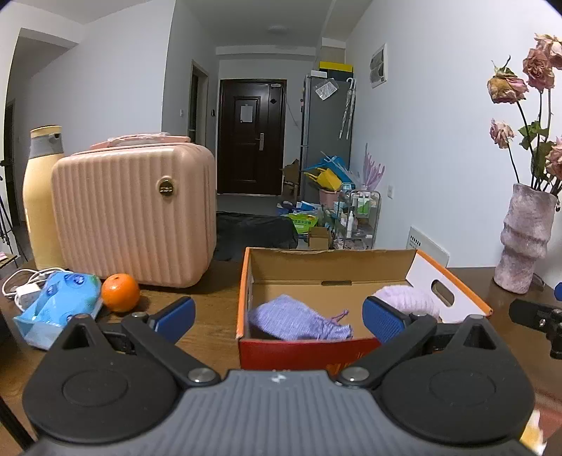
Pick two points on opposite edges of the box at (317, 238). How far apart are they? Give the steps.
Real size ≈ 18.9 cm
Edge pixels: (308, 238), (331, 238)
Apparent size = 331 - 308 = 23 px
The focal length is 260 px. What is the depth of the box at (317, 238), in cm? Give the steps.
Distance = focal length * real size / apparent size = 260 * 18.9 / 23 = 213.7 cm
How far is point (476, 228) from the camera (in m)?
0.84
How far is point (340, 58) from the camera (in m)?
2.95
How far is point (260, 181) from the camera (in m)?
4.75
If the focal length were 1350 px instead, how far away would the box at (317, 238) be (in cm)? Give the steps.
Distance = focal length * real size / apparent size = 1350 * 18.9 / 23 = 1109.3 cm
